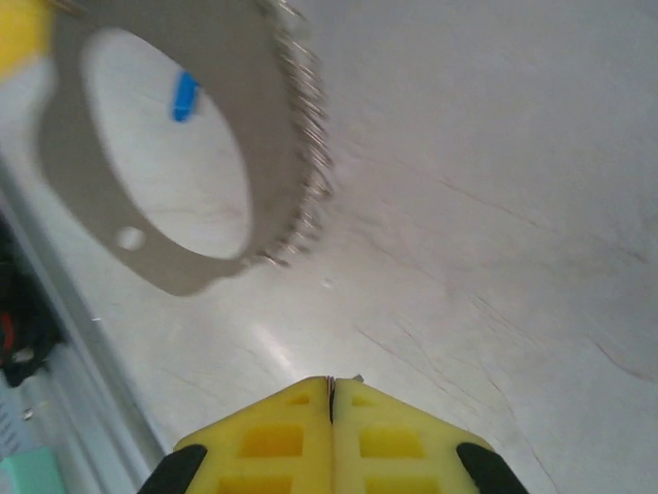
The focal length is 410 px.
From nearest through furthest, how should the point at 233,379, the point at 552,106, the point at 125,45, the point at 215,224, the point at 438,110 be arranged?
the point at 552,106, the point at 438,110, the point at 233,379, the point at 215,224, the point at 125,45

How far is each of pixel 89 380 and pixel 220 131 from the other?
0.227m

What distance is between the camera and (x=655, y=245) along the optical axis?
0.624 feet

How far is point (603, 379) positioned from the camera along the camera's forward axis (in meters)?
0.189

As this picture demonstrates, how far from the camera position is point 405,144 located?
0.250 meters

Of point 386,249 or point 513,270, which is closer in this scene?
point 513,270

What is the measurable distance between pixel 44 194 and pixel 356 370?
35.6cm

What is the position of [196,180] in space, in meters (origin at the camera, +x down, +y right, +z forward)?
(-0.051, -0.103, 0.314)

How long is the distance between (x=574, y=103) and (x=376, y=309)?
0.155 m

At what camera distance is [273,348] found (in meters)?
0.261

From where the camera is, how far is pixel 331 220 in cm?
26.1

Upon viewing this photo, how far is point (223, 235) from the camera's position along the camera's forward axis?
0.962ft

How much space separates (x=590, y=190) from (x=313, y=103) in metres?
0.178

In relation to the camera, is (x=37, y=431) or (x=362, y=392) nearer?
(x=362, y=392)

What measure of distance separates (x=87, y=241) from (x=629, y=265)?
0.392 meters

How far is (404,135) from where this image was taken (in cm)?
25.2

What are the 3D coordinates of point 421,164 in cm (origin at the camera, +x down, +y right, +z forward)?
(-4.9, 5.6, 24.3)

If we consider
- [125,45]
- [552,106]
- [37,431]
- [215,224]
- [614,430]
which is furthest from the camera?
[125,45]

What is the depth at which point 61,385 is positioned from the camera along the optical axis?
33.4 cm

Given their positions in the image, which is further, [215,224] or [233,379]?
[215,224]

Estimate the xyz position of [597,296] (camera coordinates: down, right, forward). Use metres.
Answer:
(0.024, 0.130, 0.196)

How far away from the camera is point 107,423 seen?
307mm

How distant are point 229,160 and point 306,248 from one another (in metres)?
0.098
